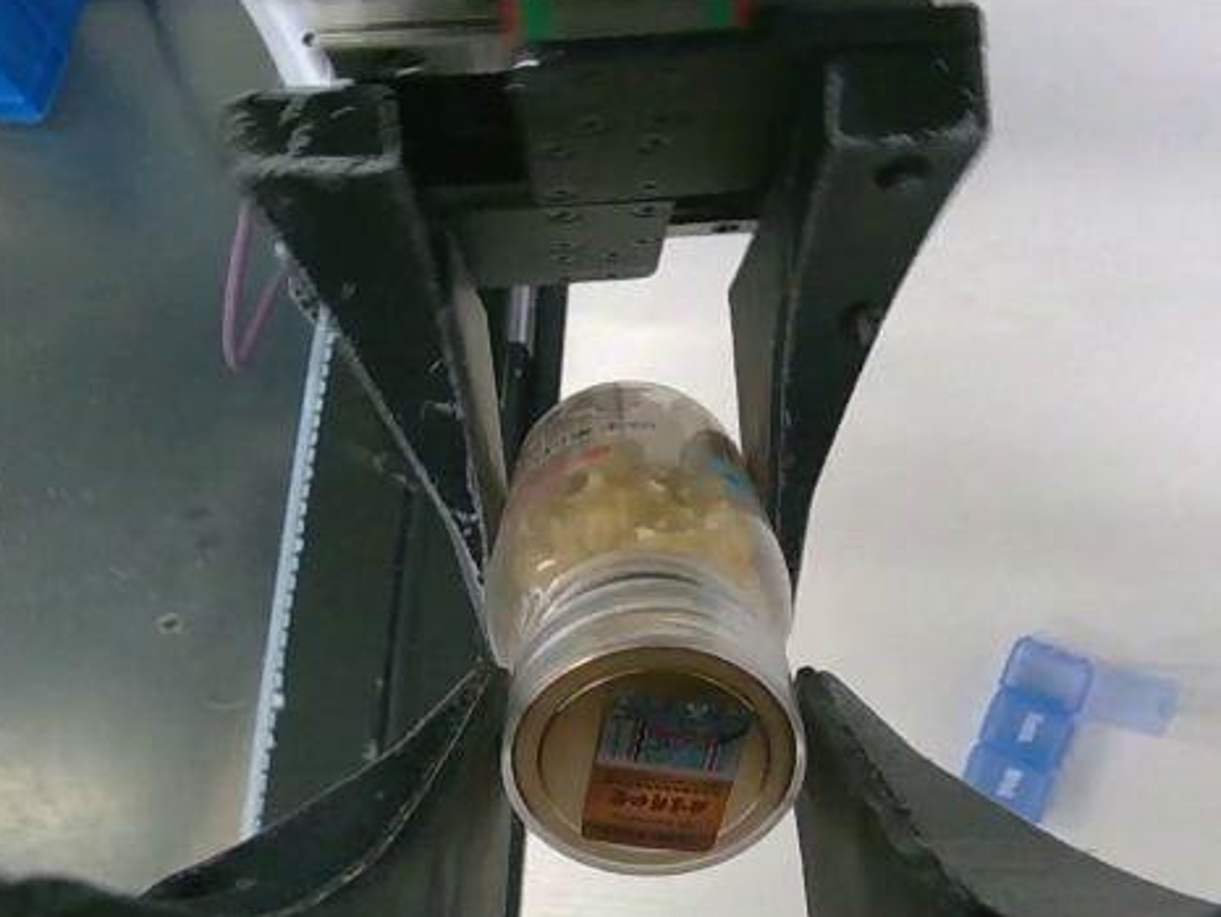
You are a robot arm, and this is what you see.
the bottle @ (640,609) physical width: 4.9 centimetres
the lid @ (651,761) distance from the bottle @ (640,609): 2.0 centimetres
